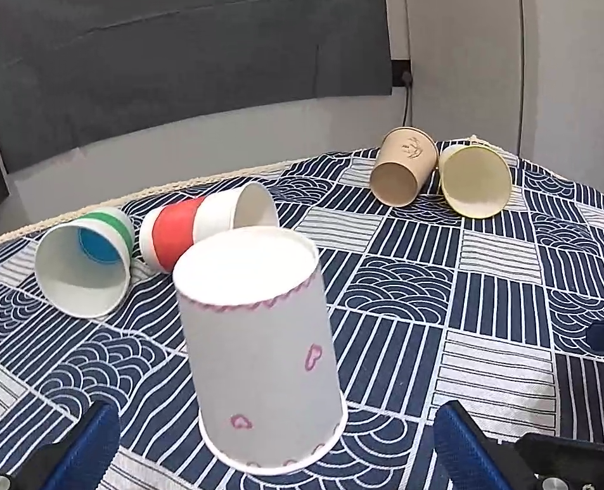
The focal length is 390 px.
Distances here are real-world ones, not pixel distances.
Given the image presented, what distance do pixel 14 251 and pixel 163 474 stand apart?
374 millimetres

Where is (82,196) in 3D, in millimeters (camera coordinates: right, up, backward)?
(-618, 155, -984)

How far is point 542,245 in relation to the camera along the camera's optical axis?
0.318 metres

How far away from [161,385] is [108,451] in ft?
0.375

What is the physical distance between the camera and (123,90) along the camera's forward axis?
89.1 cm

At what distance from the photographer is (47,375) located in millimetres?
206

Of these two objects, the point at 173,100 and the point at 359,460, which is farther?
the point at 173,100

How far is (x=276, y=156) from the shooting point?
112.1 centimetres

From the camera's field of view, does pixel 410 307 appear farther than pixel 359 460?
Yes

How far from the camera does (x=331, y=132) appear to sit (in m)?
1.137

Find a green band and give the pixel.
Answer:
[112,221]

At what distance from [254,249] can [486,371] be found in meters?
0.150

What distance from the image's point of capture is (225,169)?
109.2 centimetres

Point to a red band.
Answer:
(175, 234)

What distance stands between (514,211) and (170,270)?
35.4cm

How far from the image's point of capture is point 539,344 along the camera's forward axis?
0.211 meters

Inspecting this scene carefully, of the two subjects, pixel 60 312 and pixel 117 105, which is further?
pixel 117 105

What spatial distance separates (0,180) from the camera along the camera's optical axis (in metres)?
0.843

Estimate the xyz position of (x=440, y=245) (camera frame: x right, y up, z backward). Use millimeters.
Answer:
(119, 2, -323)
